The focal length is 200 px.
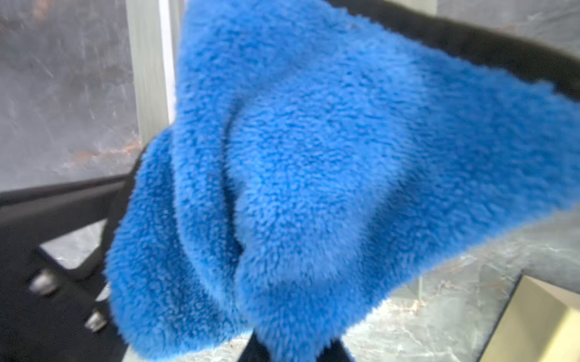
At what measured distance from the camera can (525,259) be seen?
3.98 inches

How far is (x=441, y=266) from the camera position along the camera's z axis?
0.109m

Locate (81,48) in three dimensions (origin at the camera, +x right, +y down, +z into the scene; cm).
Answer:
(-14.6, -8.6, 14.2)

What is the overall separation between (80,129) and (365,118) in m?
0.199

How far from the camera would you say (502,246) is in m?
0.103

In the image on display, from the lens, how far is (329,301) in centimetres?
6.2

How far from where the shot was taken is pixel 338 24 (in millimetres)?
65

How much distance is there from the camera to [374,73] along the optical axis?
0.064m

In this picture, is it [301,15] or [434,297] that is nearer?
[301,15]

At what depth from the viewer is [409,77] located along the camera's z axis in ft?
0.211

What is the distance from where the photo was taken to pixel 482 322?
0.357ft

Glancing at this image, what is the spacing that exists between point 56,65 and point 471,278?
0.979 feet

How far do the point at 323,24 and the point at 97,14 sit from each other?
168 mm

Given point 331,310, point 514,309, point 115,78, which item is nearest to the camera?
point 331,310

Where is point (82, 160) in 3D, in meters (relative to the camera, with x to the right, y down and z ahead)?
(-0.156, -0.013, 0.153)

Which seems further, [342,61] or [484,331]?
[484,331]

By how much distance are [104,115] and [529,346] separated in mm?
287

